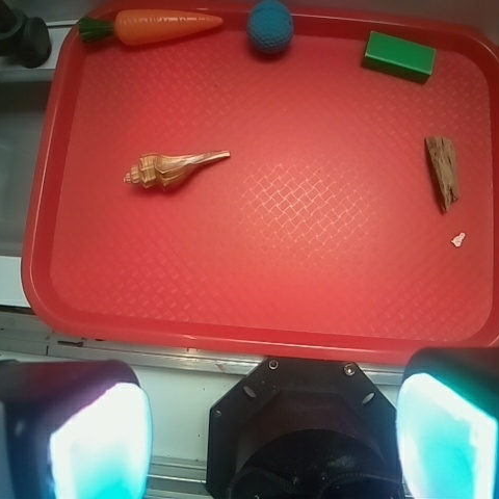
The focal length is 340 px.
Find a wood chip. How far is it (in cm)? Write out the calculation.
Position in the image: (442, 172)
Endpoints: (437, 137), (451, 204)
Span in the image = sqrt((451 - 437)**2 + (204 - 137)**2) = 68 px
Real span ~ 5.8 cm
Depth = focal length * real span / span in the image = 340 * 5.8 / 68 = 29.0 cm
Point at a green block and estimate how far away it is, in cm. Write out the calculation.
Position in the image: (400, 55)
Endpoints: (366, 48), (432, 67)
Span in the image = sqrt((432 - 366)**2 + (67 - 48)**2) = 69 px
Real span ~ 6.1 cm
Depth = focal length * real span / span in the image = 340 * 6.1 / 69 = 30.1 cm
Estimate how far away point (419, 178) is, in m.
0.292
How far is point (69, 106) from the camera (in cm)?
30.3
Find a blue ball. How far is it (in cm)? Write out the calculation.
Position in the image: (271, 26)
Endpoints: (246, 27), (293, 27)
Span in the image = 293 - 246 = 47 px
Real span ~ 4.0 cm
Depth = focal length * real span / span in the image = 340 * 4.0 / 47 = 28.9 cm
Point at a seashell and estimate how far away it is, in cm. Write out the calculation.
Position in the image: (171, 169)
Endpoints: (176, 155), (178, 185)
Span in the image = sqrt((178 - 176)**2 + (185 - 155)**2) = 30 px
Real span ~ 2.5 cm
Depth = focal length * real span / span in the image = 340 * 2.5 / 30 = 28.3 cm
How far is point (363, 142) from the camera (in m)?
0.297
